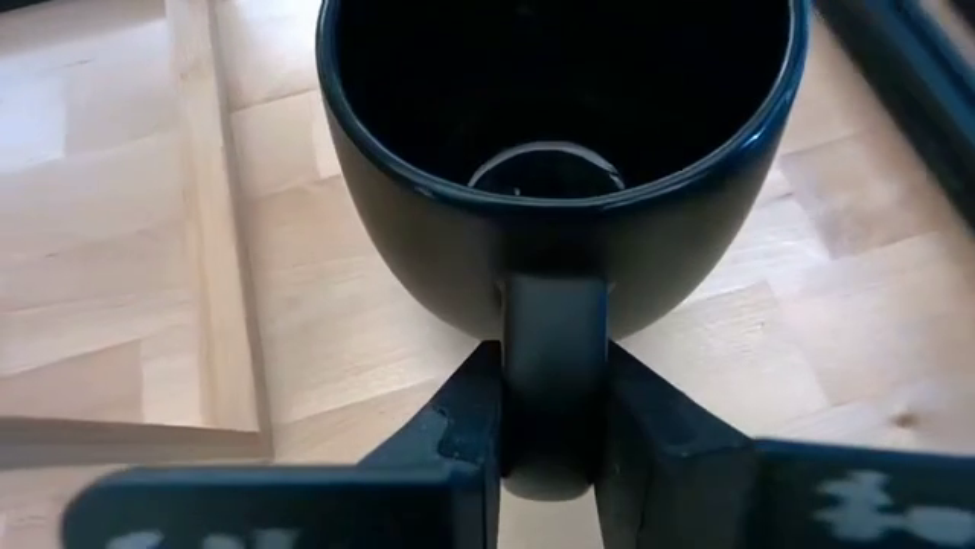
The estimate for the length of the handle at <556, 337> is 3.9 cm.
To fit around the handle at <556, 337>, the fingers should spread 1.6 cm.
Comparing the black mug with the handle at <556, 337>, the object at greater depth is the black mug.
As the crow flies, the black mug at <556, 127> to the handle at <556, 337> is 10.2 cm.
